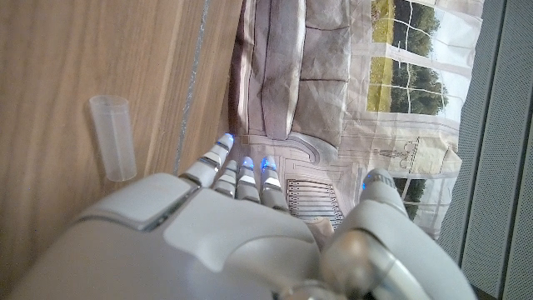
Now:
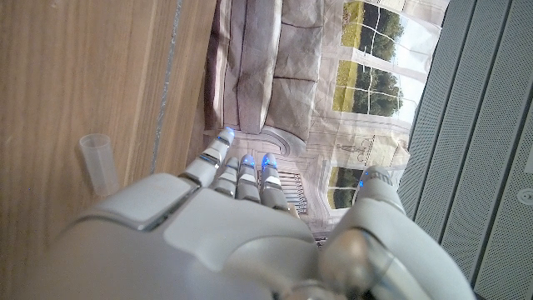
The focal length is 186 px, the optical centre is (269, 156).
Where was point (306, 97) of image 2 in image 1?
[337, 99]
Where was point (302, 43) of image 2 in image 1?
[329, 44]
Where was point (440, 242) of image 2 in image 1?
[505, 272]
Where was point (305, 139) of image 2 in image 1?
[336, 145]
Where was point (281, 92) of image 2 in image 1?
[308, 94]
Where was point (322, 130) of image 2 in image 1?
[356, 134]
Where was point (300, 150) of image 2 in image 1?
[331, 157]
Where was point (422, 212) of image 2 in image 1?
[474, 233]
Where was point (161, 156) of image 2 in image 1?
[185, 156]
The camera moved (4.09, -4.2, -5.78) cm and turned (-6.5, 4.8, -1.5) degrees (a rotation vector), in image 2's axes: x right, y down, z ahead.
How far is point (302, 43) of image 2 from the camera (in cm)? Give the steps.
Match in image 1: (329, 44)
Lens distortion: small, but non-square pixels can throw off triangulation
Depth by eye ≈ 63.5 cm
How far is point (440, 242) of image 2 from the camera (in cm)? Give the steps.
Match in image 1: (505, 272)
Lens distortion: small, but non-square pixels can throw off triangulation
Depth by eye ≈ 119.5 cm
